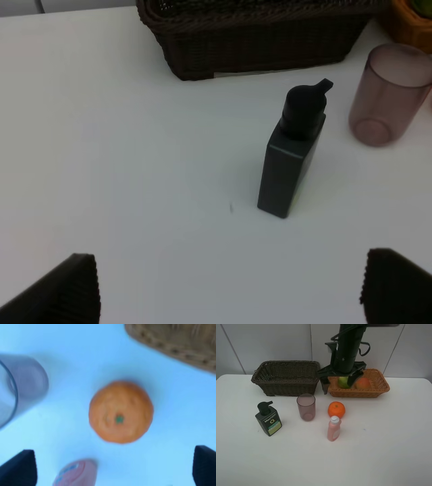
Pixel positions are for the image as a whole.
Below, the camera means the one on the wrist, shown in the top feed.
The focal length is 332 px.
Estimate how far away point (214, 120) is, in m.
0.48
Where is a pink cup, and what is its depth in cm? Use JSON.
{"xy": [390, 94], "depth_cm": 37.3}
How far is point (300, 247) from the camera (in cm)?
36.4
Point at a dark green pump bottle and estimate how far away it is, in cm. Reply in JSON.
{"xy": [292, 159], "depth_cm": 30.8}
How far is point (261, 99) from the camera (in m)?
0.50
